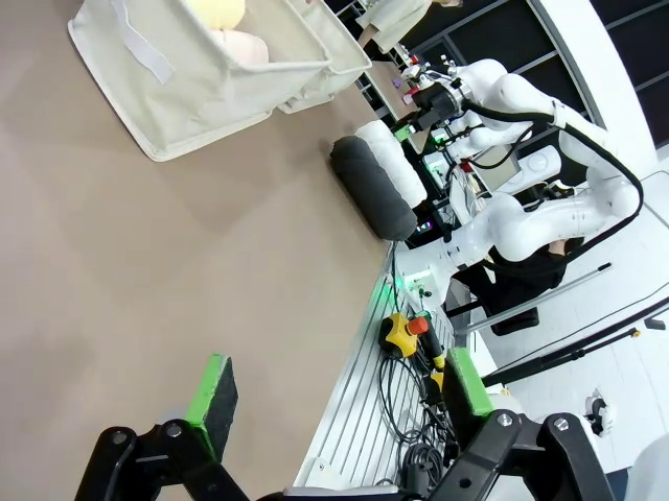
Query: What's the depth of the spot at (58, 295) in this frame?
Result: Roughly 8.5 inches
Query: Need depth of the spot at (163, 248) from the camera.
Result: Roughly 12.2 inches
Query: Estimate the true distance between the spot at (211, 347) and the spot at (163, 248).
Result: Roughly 3.8 inches
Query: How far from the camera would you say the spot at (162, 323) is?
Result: Roughly 11.0 inches
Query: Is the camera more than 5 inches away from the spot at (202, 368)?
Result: Yes
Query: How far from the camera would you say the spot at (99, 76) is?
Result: Roughly 12.0 inches
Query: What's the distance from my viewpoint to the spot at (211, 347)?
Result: Roughly 12.2 inches
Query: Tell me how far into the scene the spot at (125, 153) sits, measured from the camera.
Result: Roughly 12.3 inches
